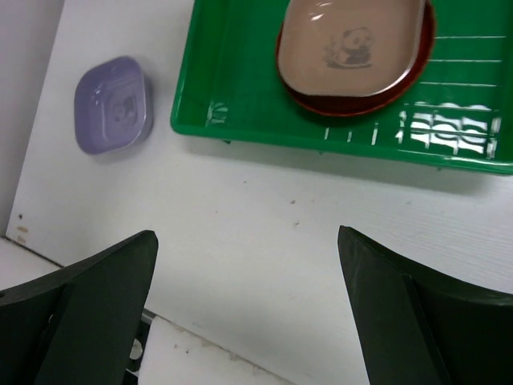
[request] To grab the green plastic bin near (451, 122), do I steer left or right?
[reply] Right
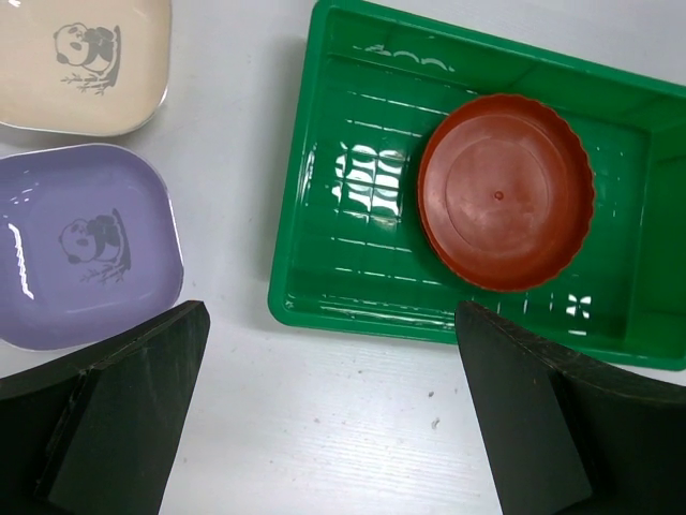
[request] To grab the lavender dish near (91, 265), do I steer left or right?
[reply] Left
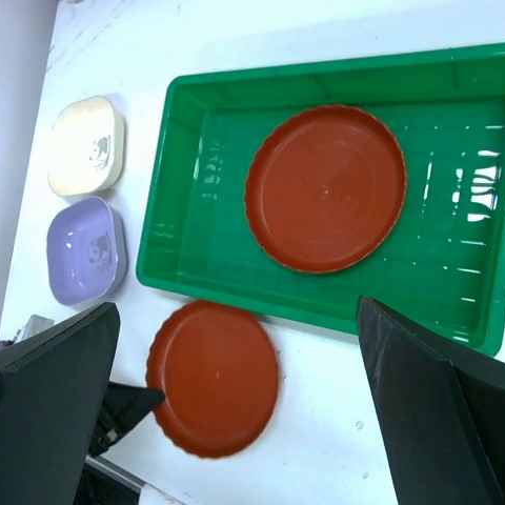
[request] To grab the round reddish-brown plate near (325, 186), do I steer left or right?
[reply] Right
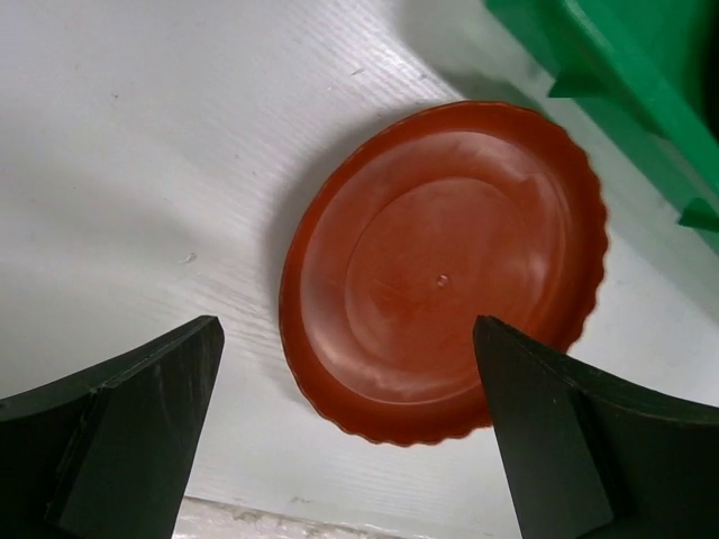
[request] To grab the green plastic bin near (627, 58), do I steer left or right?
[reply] Right
